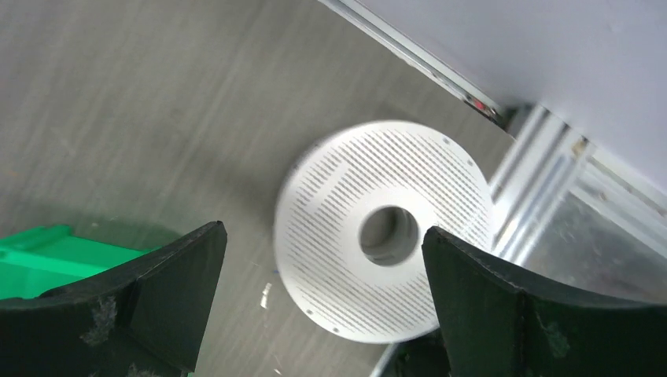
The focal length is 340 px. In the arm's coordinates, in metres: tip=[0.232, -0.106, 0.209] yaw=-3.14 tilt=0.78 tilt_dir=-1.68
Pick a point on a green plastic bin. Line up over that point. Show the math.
Green plastic bin: at (49, 258)
Where the gripper would land: (306, 198)
Offset right in the image ≈ -0.191 m
Offset up in the image ≈ -0.040 m
Image right, in the arm's axes = (cos(yaw), sin(yaw)) = (cos(-3.14), sin(-3.14)) = (-1.000, -0.002)
Image up, in the arm's axes = (-sin(yaw), cos(yaw)) = (0.002, -1.000)
Move = offset right × image right + offset up × image up = -0.191 × (-1.000, -0.002) + (-0.040) × (0.002, -1.000) = (0.191, 0.040) m
Target = tip + move = (0.232, -0.106) + (0.191, 0.040) = (0.423, -0.066) m
Length of the move = √(0.191² + 0.040²) = 0.195 m
Lined up before moving (within 0.02 m)? 0.195 ≥ 0.02, so no
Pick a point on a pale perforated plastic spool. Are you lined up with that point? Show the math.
Pale perforated plastic spool: at (388, 164)
Where the gripper would land: (306, 198)
Offset right in the image ≈ 0.069 m
Offset up in the image ≈ 0.029 m
Image right, in the arm's axes = (cos(yaw), sin(yaw)) = (cos(-3.14), sin(-3.14)) = (-1.000, -0.002)
Image up, in the arm's axes = (-sin(yaw), cos(yaw)) = (0.002, -1.000)
Move = offset right × image right + offset up × image up = 0.069 × (-1.000, -0.002) + 0.029 × (0.002, -1.000) = (-0.069, -0.029) m
Target = tip + move = (0.232, -0.106) + (-0.069, -0.029) = (0.163, -0.135) m
Length of the move = √((-0.069)² + (-0.029)²) = 0.075 m
Lined up (within 0.02 m)? 0.075 ≥ 0.02, so no
